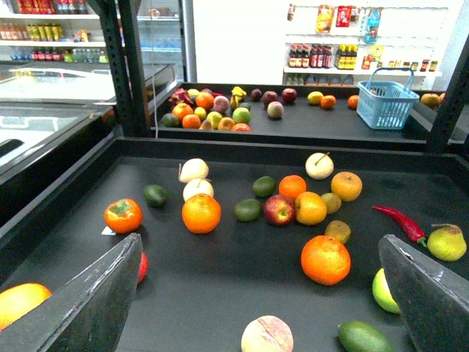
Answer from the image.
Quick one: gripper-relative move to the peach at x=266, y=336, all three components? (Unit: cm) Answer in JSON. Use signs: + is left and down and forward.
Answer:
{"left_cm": -4.2, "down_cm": 37.7, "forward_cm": 19.9}
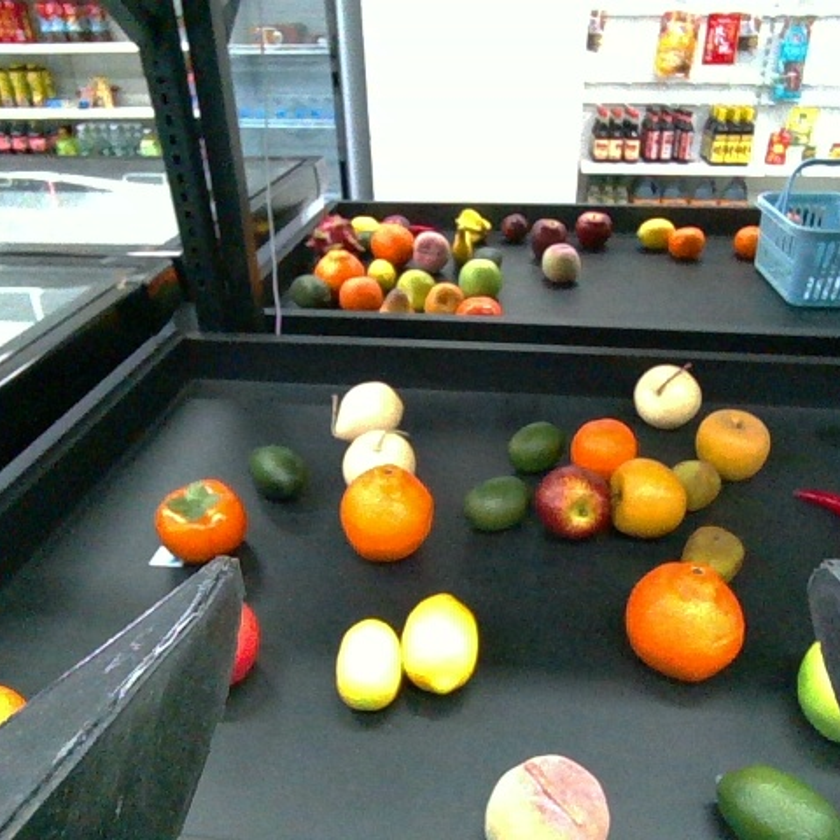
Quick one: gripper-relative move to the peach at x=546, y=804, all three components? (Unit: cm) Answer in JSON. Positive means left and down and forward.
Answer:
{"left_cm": -4.6, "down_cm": 37.8, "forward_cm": 19.8}
